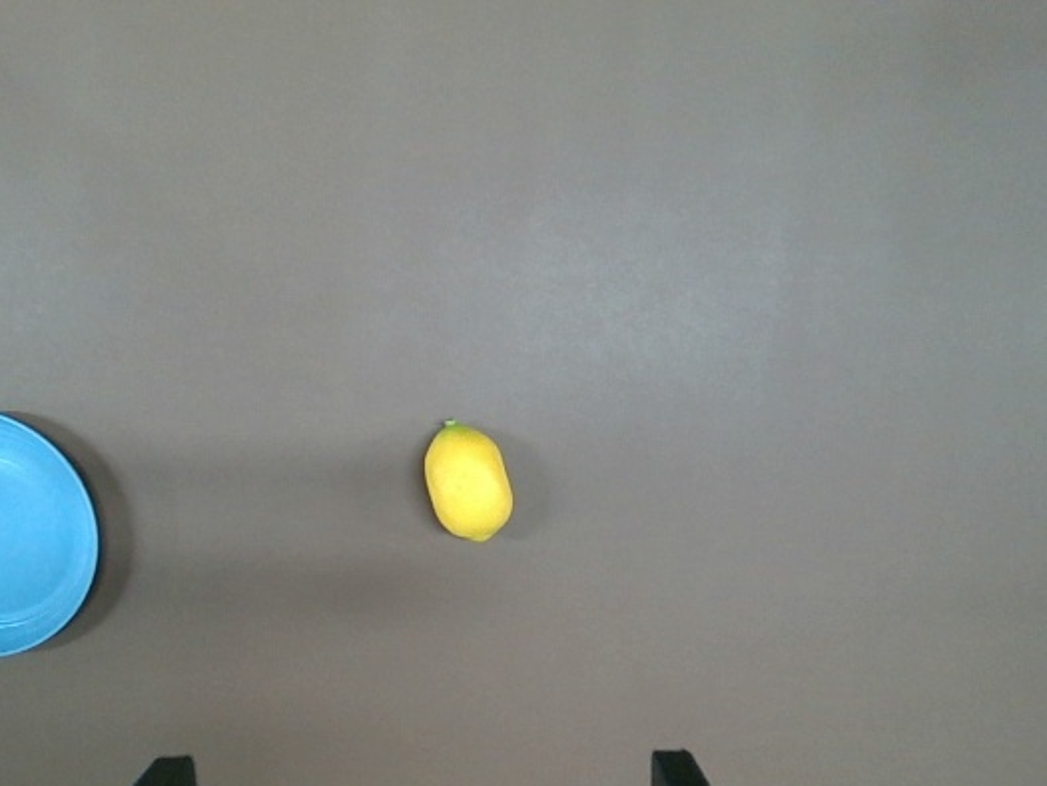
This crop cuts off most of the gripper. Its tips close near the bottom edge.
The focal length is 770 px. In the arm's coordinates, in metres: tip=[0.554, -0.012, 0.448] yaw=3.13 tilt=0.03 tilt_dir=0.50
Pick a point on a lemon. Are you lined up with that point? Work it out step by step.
Lemon: at (465, 473)
Where the gripper would land: (473, 493)
Error right in the image ≈ -0.005 m
Error up in the image ≈ 0.014 m
Image right, in the arm's axes = (cos(yaw), sin(yaw)) = (cos(3.13), sin(3.13)) = (-1.000, 0.012)
Image up, in the arm's axes = (-sin(yaw), cos(yaw)) = (-0.012, -1.000)
Move = error right × image right + error up × image up = -0.005 × (-1.000, 0.012) + 0.014 × (-0.012, -1.000) = (0.005, -0.014) m
Target = tip + move = (0.554, -0.012) + (0.005, -0.014) = (0.559, -0.026) m
Length of the move = √(0.005² + (-0.014)²) = 0.015 m
Lined up (within 0.02 m)? 0.015 < 0.02, so yes
